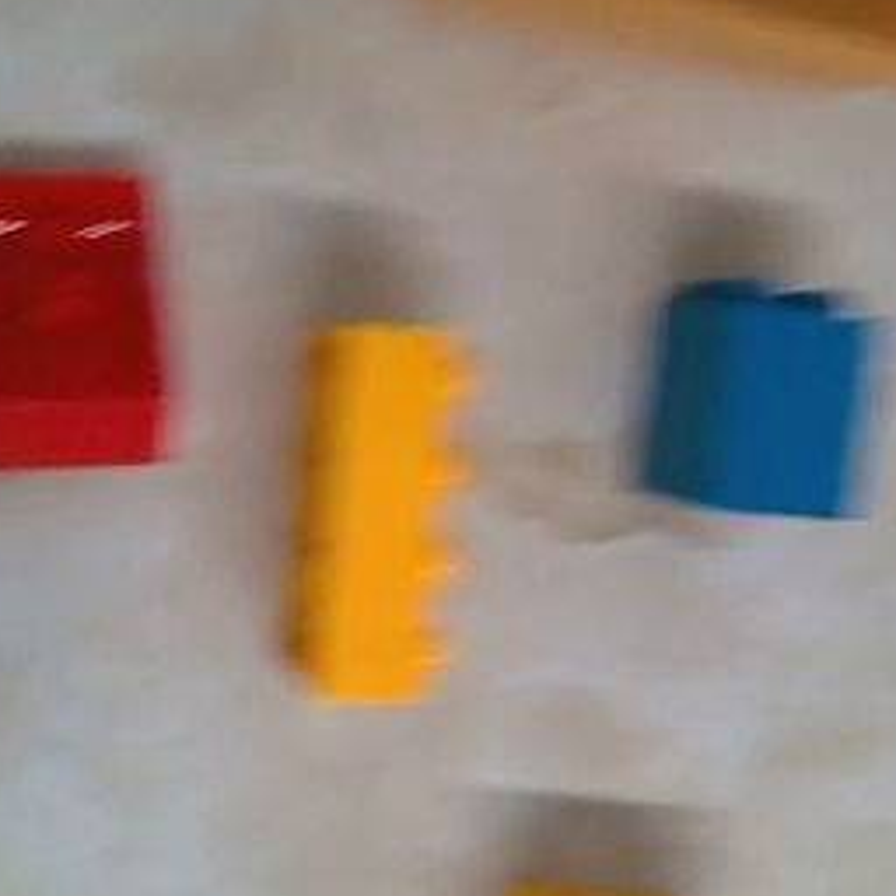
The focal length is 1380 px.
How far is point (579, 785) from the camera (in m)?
0.28
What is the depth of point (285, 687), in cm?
26.1
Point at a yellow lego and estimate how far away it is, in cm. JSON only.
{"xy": [383, 379], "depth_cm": 22.9}
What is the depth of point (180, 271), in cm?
24.8
